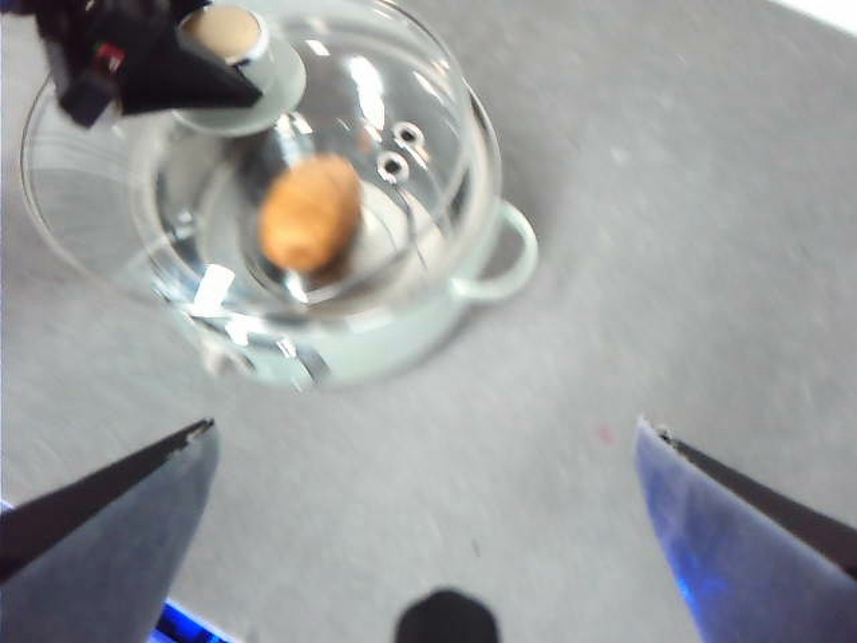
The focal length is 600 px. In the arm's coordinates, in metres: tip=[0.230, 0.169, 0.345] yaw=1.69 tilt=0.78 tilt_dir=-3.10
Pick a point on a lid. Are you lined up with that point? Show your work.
Lid: pixel (429, 94)
Spot straight below the gripper: (397, 536)
Gap right in the image ≈ 0.009 m
Gap up in the image ≈ 0.288 m
Image right, in the arm's axes = (cos(yaw), sin(yaw)) = (cos(1.69), sin(1.69)) = (-0.119, 0.993)
Image up, in the arm's axes = (-sin(yaw), cos(yaw)) = (-0.993, -0.119)
Move = gap right × image right + gap up × image up = 0.009 × (-0.119, 0.993) + 0.288 × (-0.993, -0.119) = (-0.287, -0.025) m
Target = tip + move = (0.230, 0.169) + (-0.287, -0.025) = (-0.057, 0.144) m
Length of the move = √((-0.287)² + (-0.025)²) = 0.288 m
Lined up (within 0.02 m)? 0.288 ≥ 0.02, so no
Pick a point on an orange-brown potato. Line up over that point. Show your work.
Orange-brown potato: pixel (309, 213)
Spot straight below the gripper: (397, 536)
Gap right in the image ≈ -0.069 m
Gap up in the image ≈ 0.199 m
Image right, in the arm's axes = (cos(yaw), sin(yaw)) = (cos(1.69), sin(1.69)) = (-0.119, 0.993)
Image up, in the arm's axes = (-sin(yaw), cos(yaw)) = (-0.993, -0.119)
Move = gap right × image right + gap up × image up = -0.069 × (-0.119, 0.993) + 0.199 × (-0.993, -0.119) = (-0.189, -0.092) m
Target = tip + move = (0.230, 0.169) + (-0.189, -0.092) = (0.041, 0.077) m
Length of the move = √((-0.189)² + (-0.092)²) = 0.210 m
Lined up to begin with (within 0.02 m)? 0.210 ≥ 0.02, so no
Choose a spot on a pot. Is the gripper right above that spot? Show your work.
Pot: pixel (455, 302)
Spot straight below the gripper: (397, 536)
Gap right in the image ≈ 0.032 m
Gap up in the image ≈ 0.145 m
Image right, in the arm's axes = (cos(yaw), sin(yaw)) = (cos(1.69), sin(1.69)) = (-0.119, 0.993)
Image up, in the arm's axes = (-sin(yaw), cos(yaw)) = (-0.993, -0.119)
Move = gap right × image right + gap up × image up = 0.032 × (-0.119, 0.993) + 0.145 × (-0.993, -0.119) = (-0.148, 0.015) m
Target = tip + move = (0.230, 0.169) + (-0.148, 0.015) = (0.082, 0.184) m
Length of the move = √((-0.148)² + 0.015²) = 0.149 m
Lined up (within 0.02 m)? 0.149 ≥ 0.02, so no
